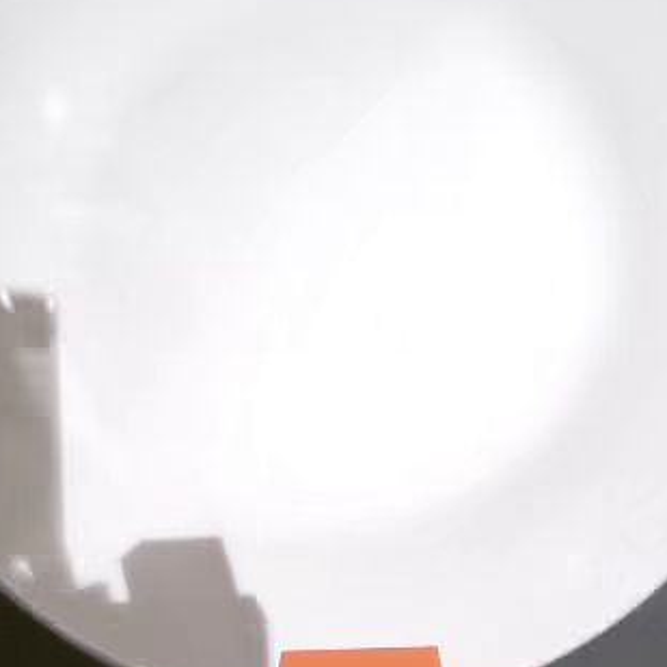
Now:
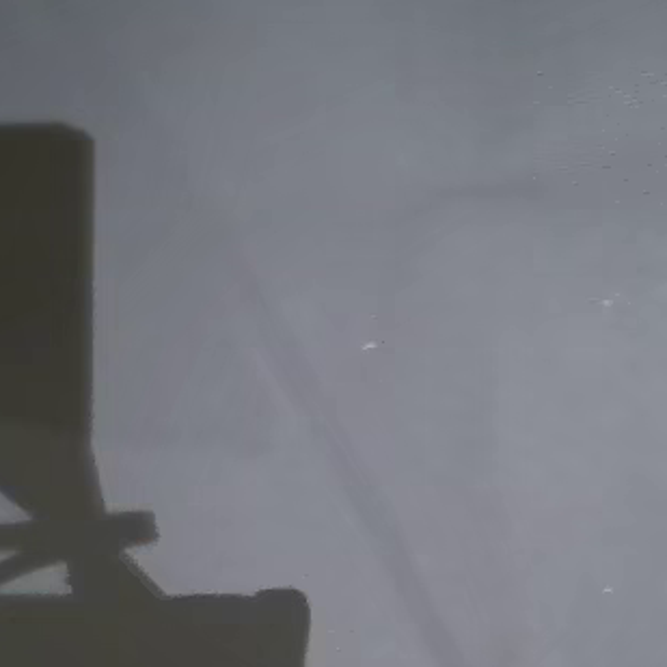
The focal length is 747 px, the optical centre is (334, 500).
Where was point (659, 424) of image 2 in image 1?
out of view
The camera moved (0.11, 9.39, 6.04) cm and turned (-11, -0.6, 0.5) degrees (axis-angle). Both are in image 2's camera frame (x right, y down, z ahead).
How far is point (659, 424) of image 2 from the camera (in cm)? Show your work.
In image 1: out of view, so can't triangulate
Depth ≈ 11.6 cm
